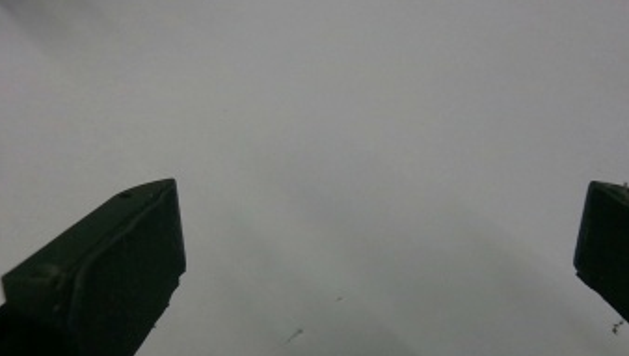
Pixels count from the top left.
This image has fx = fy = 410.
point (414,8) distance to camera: 251 mm
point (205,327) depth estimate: 142 mm
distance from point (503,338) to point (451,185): 64 mm
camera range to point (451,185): 172 mm
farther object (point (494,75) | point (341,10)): point (341,10)
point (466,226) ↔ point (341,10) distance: 160 mm
